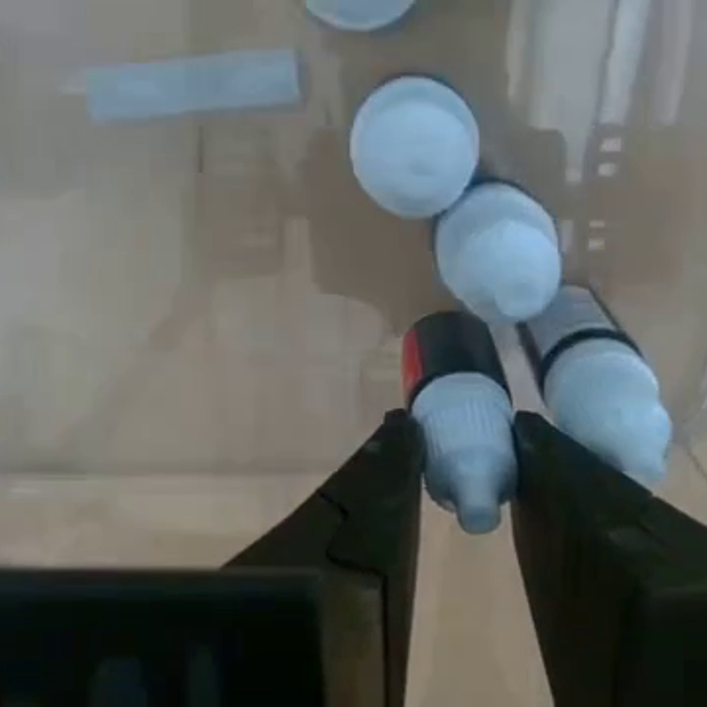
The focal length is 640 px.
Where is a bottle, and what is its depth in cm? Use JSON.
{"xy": [594, 374], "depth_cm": 9.9}
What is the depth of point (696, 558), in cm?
6.2
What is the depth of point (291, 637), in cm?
3.5
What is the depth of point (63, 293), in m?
0.127
